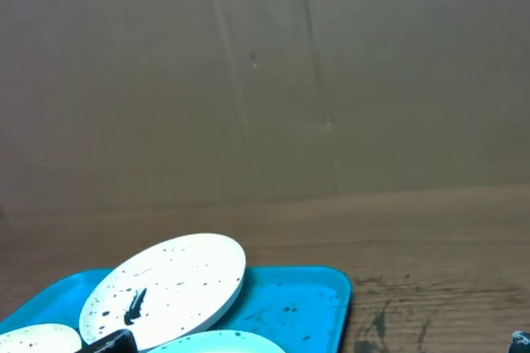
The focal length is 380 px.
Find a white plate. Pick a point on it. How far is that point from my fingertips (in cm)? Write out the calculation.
Where the fingertips would meet: pixel (319, 351), depth ≈ 9.5 cm
White plate: pixel (170, 291), depth ≈ 44.3 cm
Forward = object depth − fingertip depth = 44.3 − 9.5 = 34.8 cm
Right of the fingertips ≈ -17.3 cm
Down from the fingertips ≈ 5.8 cm
Total distance = √(forward² + right² + down²) = √(34.8² + (-17.3)² + 5.8²) = 39.3 cm
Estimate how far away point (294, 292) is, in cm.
41.6
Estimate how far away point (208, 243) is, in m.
0.490
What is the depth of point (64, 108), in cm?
71.3
